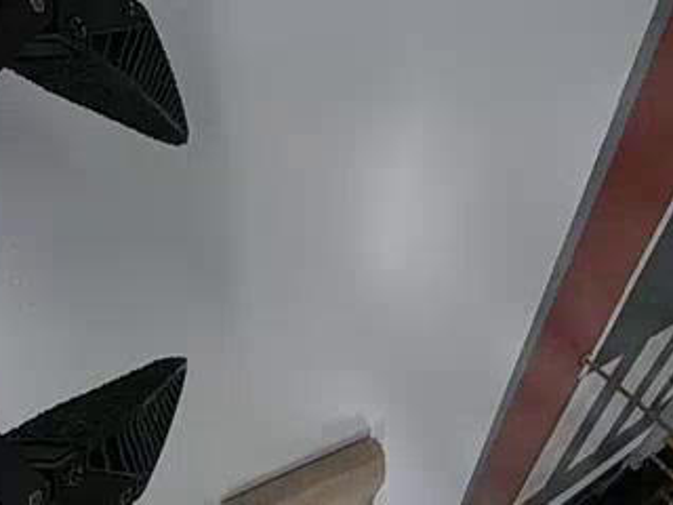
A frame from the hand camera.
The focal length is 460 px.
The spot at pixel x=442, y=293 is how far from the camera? 422mm.
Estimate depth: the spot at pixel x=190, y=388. 335mm.
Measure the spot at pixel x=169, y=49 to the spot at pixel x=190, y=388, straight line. 229mm.
